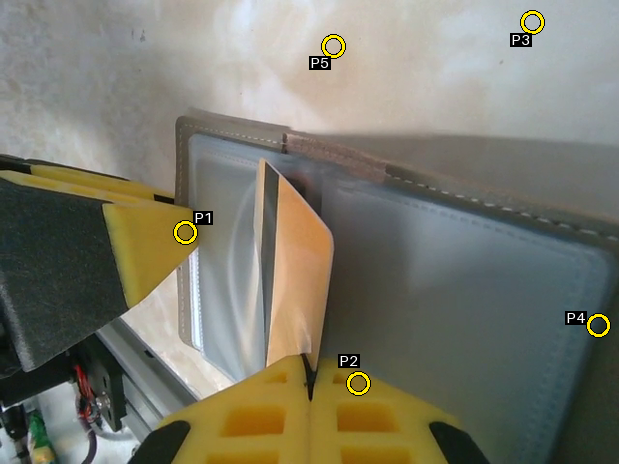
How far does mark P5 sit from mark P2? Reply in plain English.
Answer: A straight line from mark P2 to mark P5 would be 3.3 inches long.
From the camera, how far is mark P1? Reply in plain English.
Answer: The distance from the camera to mark P1 comes out to 5.7 inches.
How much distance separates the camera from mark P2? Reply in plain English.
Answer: In camera coordinates, mark P2 has a depth of 3.0 inches.
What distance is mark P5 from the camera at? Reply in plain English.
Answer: From the lens, mark P5 is about 3.9 inches away.
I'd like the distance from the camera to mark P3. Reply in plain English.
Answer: Looking through the camera, mark P3 is about 2.7 inches away.
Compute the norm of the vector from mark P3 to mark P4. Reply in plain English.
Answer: Straight-line distance, mark P3 to mark P4: 2.2 inches.
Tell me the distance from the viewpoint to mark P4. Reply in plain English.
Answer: The depth of mark P4 is 2.7 inches.
